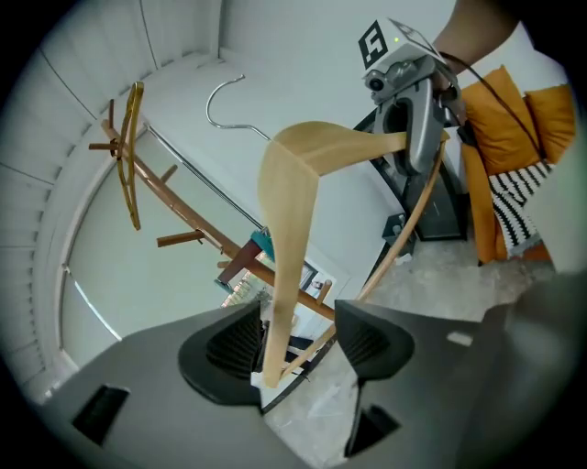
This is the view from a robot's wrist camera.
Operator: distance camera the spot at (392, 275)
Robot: 0.993m
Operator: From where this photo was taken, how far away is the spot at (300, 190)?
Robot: 0.092m
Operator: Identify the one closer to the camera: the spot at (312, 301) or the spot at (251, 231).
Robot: the spot at (312, 301)
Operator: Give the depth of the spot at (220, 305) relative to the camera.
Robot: 0.905m
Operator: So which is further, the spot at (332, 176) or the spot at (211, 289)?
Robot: the spot at (332, 176)
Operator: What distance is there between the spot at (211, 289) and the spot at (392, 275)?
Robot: 1.434m
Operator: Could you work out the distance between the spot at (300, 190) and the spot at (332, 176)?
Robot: 1.078m
